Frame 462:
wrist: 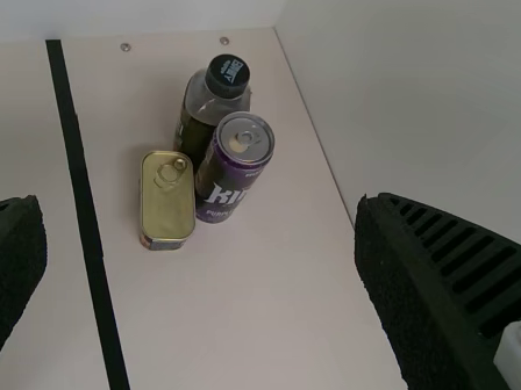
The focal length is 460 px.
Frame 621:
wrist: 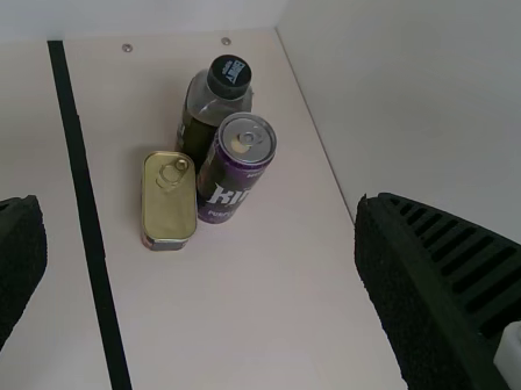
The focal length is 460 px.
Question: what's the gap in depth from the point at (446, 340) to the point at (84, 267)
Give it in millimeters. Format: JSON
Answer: {"estimate_mm": 393}

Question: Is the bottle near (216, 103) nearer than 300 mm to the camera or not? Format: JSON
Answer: {"estimate": false}

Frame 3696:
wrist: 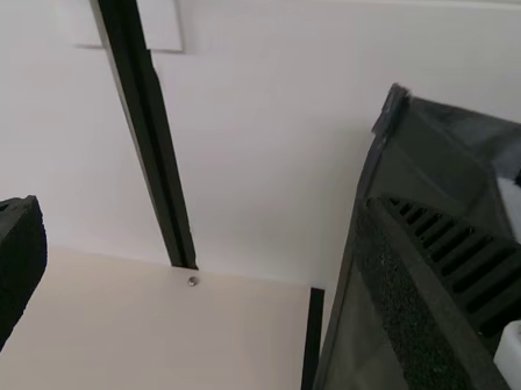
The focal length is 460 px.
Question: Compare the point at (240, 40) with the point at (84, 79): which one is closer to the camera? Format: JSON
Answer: {"estimate": "point at (240, 40)"}

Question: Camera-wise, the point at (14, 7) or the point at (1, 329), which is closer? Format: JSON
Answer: {"estimate": "point at (1, 329)"}

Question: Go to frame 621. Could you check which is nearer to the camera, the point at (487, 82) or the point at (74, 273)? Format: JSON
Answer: {"estimate": "point at (487, 82)"}

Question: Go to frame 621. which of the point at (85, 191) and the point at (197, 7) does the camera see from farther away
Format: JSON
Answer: {"estimate": "point at (197, 7)"}

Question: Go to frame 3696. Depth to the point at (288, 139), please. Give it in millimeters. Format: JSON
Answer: {"estimate_mm": 425}

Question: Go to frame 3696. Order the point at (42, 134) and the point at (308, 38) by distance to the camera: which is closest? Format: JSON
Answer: {"estimate": "point at (308, 38)"}

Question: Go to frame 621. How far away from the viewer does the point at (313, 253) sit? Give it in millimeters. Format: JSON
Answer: {"estimate_mm": 554}

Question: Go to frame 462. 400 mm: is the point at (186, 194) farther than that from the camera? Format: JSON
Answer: {"estimate": true}

